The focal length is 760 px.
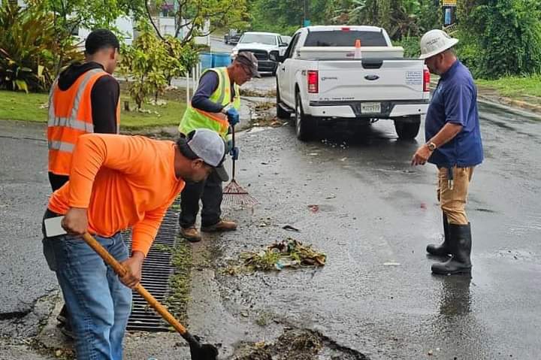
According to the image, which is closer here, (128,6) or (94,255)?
(94,255)

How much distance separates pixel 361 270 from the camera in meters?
6.41

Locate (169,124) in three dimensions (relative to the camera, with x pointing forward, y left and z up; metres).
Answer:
(14.21, 1.90, 1.04)

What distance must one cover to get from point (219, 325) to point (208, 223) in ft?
8.05

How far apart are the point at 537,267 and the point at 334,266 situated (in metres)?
1.74

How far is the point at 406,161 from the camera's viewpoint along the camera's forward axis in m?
11.4

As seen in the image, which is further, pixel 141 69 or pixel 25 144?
pixel 141 69

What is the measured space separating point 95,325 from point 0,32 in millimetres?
14336

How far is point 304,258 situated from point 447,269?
1.22 meters

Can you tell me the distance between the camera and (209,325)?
520 cm

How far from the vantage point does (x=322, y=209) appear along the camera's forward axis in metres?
8.54

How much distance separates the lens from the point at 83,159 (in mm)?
3295

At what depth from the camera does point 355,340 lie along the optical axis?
16.4ft

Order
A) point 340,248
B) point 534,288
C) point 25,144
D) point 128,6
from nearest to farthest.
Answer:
point 534,288 → point 340,248 → point 25,144 → point 128,6

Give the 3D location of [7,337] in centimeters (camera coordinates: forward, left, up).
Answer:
(481, 167, -100)

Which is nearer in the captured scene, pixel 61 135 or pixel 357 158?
pixel 61 135

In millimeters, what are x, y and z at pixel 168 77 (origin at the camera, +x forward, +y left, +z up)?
(17719, 2381, 2407)

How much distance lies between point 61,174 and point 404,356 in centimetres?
237

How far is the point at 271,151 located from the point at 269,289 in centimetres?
664

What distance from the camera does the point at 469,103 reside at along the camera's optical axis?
20.3ft

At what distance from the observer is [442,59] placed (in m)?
6.24

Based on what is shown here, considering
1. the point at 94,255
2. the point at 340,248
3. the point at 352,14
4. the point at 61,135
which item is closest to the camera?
the point at 94,255

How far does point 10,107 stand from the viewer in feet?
47.4
